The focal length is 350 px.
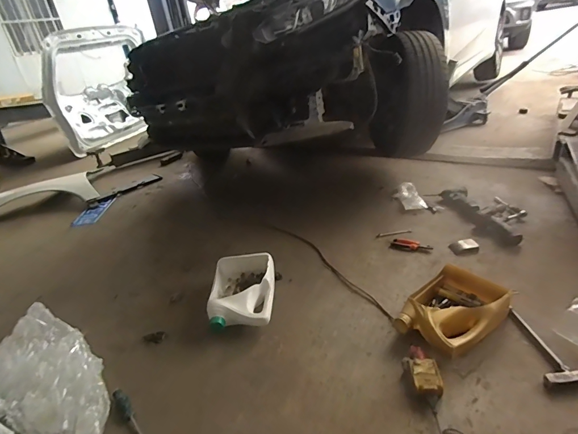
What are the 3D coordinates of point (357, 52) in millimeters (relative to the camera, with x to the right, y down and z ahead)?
(257, -617, 1320)

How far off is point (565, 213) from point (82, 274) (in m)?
2.077

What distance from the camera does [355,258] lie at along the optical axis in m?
1.334

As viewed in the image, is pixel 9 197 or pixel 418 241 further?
pixel 9 197

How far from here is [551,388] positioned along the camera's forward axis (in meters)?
0.822

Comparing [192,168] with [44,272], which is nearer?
[44,272]

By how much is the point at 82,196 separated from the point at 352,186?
164.6 cm

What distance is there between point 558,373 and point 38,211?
100.09 inches

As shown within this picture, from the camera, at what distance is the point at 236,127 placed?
150.8cm

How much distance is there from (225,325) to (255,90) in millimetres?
878

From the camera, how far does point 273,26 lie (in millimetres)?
1391

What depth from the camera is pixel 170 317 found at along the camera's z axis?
3.842 ft

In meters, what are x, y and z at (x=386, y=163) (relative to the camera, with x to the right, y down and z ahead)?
(0.577, -0.313, 2.070)

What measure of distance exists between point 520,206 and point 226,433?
1.481 metres

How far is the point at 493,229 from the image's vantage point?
1.385 m

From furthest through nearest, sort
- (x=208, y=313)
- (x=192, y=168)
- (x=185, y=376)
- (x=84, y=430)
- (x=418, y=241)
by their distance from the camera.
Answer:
1. (x=192, y=168)
2. (x=418, y=241)
3. (x=208, y=313)
4. (x=185, y=376)
5. (x=84, y=430)

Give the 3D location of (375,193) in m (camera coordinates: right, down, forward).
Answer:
(0.464, -0.123, 1.883)

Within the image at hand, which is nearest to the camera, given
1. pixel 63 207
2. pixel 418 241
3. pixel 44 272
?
pixel 418 241

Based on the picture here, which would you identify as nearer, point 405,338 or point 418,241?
point 405,338

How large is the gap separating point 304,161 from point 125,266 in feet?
3.979

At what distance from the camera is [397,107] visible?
5.606 feet

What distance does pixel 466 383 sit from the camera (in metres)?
0.851

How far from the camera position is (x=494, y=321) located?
3.042 feet
